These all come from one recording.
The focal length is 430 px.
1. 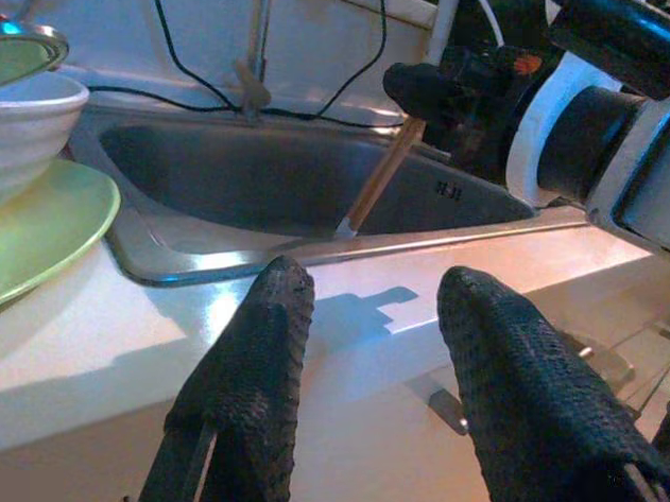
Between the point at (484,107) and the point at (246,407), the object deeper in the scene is the point at (484,107).
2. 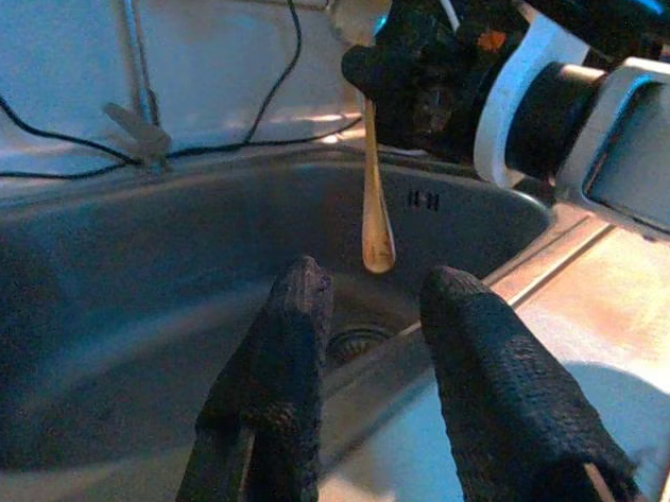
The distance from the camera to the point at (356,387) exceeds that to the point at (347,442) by 2.1 centimetres.
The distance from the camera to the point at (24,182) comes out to 44.6 centimetres.
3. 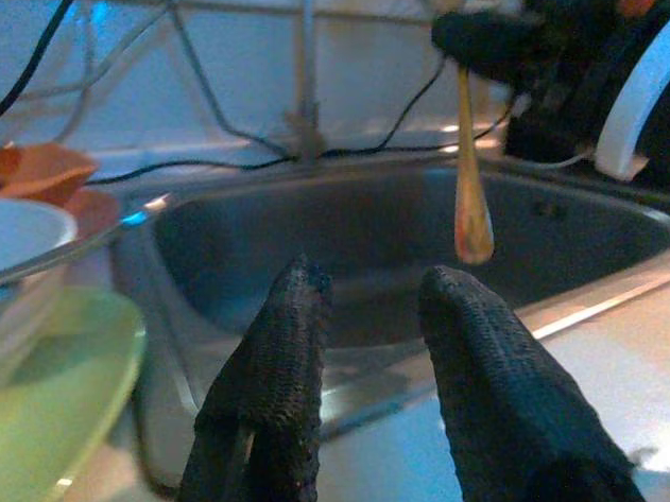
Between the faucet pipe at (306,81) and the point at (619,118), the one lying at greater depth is the faucet pipe at (306,81).
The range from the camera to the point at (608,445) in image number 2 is 5.5 centimetres.
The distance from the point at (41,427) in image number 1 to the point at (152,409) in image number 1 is 3.1 centimetres.
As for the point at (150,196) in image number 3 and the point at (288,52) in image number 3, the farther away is the point at (288,52) in image number 3.
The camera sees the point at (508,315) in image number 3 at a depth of 7.6 centimetres.
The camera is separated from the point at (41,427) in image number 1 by 13.1 centimetres.
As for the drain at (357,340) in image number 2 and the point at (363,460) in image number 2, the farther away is the drain at (357,340) in image number 2.
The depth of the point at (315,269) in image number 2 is 10.0 centimetres.
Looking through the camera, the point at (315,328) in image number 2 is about 7.9 centimetres away.
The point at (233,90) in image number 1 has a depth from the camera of 63.2 centimetres.
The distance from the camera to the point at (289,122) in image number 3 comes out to 60.7 centimetres.
